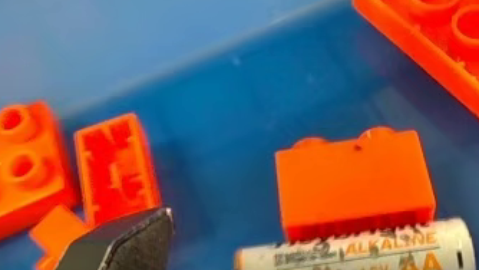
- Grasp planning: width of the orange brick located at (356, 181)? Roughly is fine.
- about 2 cm
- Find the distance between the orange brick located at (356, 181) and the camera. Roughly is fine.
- about 13 cm
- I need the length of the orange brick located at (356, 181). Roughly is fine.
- about 4 cm
